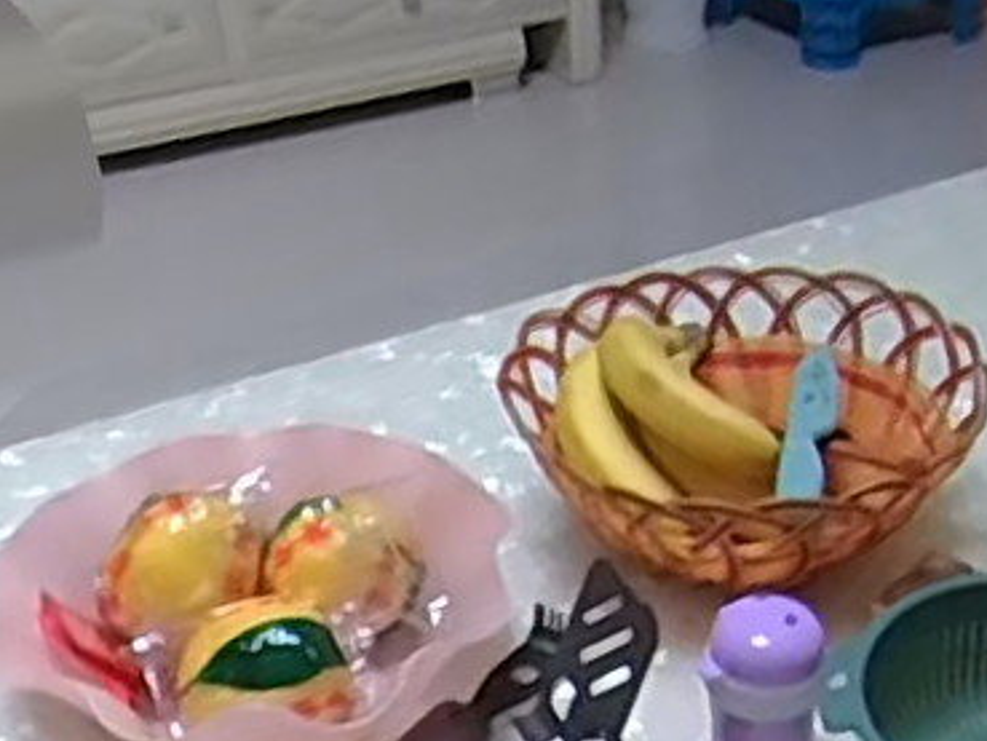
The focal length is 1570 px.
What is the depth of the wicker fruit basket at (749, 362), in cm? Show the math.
Edge pixels: (496, 389), (986, 389)
Real size ≈ 26.1 cm
Size in pixels = 986 - 496 = 490 px
Depth = focal length × real size / size in pixels = 1570 × 26.1 / 490 = 83.6 cm
